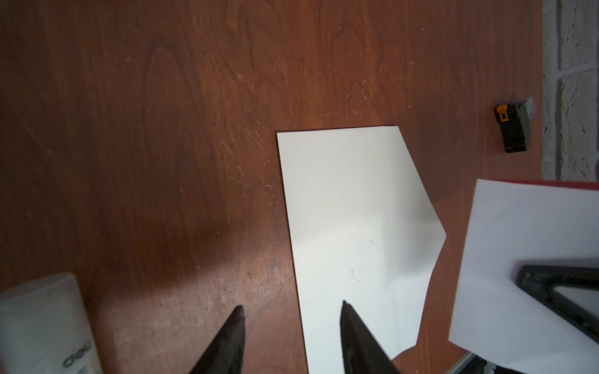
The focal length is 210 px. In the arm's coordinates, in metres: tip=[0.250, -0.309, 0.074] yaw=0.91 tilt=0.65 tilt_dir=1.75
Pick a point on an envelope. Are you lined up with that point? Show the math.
Envelope: at (340, 211)
Spot straight below the gripper: (252, 272)
Error right in the image ≈ 0.076 m
Error up in the image ≈ 0.038 m
Image right, in the arm's axes = (cos(yaw), sin(yaw)) = (cos(0.91), sin(0.91)) = (0.614, 0.790)
Image up, in the arm's axes = (-sin(yaw), cos(yaw)) = (-0.790, 0.614)
Move = error right · image right + error up · image up = 0.076 · (0.614, 0.790) + 0.038 · (-0.790, 0.614) = (0.017, 0.083) m
Target = tip + move = (0.250, -0.309) + (0.017, 0.083) = (0.267, -0.226) m
Distance to move = √(0.017² + 0.083²) = 0.085 m
Lined up (within 0.02 m)? 0.085 ≥ 0.02, so no
